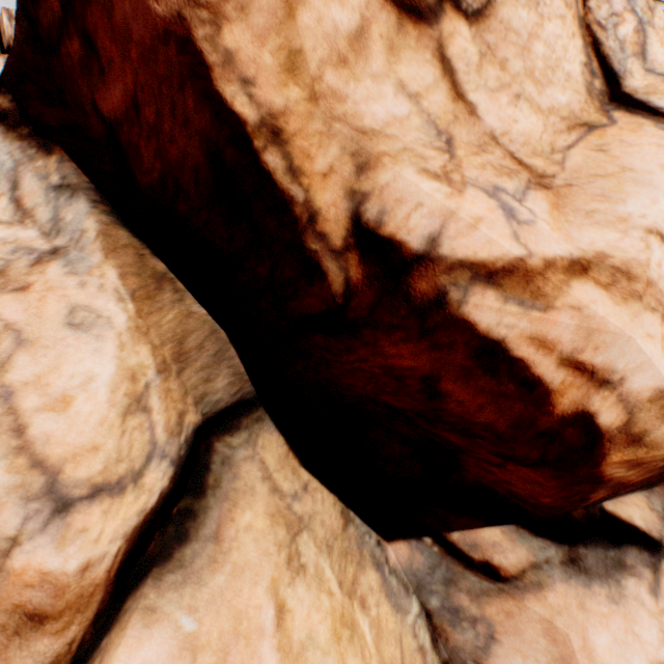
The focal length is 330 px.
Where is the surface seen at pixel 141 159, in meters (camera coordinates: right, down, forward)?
(-2.10, -1.90, 3.65)

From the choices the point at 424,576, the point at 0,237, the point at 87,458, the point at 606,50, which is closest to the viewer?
the point at 87,458

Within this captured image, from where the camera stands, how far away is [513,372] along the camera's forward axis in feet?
10.6

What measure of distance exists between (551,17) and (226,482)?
24.4 ft

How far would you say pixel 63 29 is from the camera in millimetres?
3146

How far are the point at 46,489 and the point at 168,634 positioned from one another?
1.72 metres

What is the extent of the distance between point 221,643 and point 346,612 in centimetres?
136

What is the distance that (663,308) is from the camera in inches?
132

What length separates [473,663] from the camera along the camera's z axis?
4133 millimetres

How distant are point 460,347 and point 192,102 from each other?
3.29 meters

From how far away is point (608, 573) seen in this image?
3988 mm

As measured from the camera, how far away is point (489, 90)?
3938 millimetres

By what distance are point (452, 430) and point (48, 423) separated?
3.85 metres

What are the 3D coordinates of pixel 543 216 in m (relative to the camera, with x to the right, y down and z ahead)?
(2.23, -1.22, 3.51)

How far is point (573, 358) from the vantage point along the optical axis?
10.2 ft

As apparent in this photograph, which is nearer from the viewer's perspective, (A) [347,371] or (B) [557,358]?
(B) [557,358]

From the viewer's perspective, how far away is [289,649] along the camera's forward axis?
10.4 feet

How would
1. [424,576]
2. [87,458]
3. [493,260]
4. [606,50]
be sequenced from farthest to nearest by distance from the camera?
1. [606,50]
2. [424,576]
3. [493,260]
4. [87,458]

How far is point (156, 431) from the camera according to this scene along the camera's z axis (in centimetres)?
325

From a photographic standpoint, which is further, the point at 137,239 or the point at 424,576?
the point at 424,576

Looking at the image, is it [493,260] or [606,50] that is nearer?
[493,260]

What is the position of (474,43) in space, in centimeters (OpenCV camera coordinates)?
(165, -335, 385)

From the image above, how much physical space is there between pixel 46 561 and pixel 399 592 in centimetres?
412
